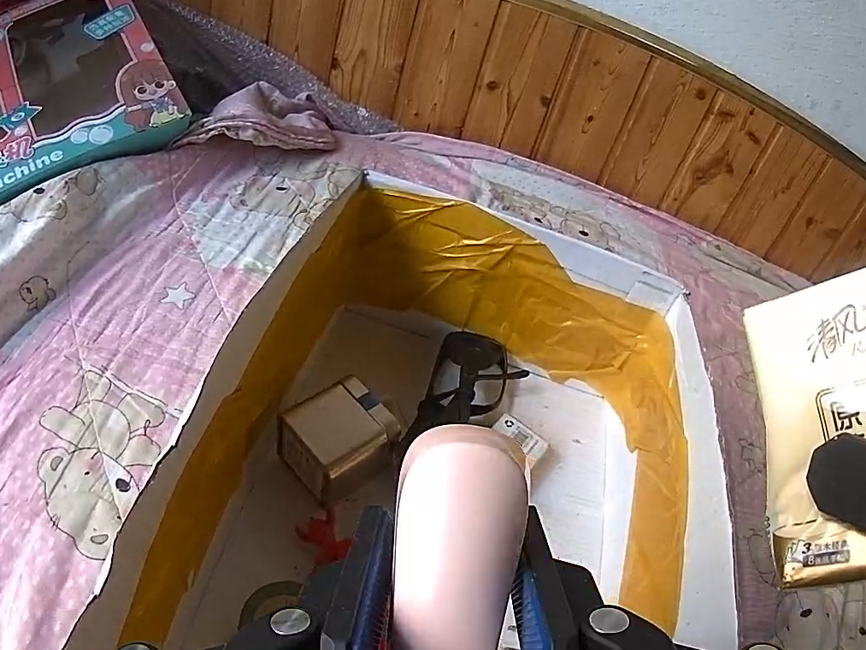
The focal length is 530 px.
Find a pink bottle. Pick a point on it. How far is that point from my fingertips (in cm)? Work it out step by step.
Where the fingertips would meet: at (446, 521), depth ≈ 13.1 cm
Pink bottle: at (464, 490), depth ≈ 9.1 cm
Ahead = object depth - fingertip depth = 9.1 - 13.1 = -4.0 cm
Right of the fingertips ≈ 0.3 cm
Down from the fingertips ≈ -1.6 cm
Straight-line distance = √(ahead² + right² + down²) = √((-4.0)² + 0.3² + (-1.6)²) = 4.3 cm
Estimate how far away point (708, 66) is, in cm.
48.0
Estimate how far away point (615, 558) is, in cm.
31.2
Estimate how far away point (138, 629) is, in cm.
16.3
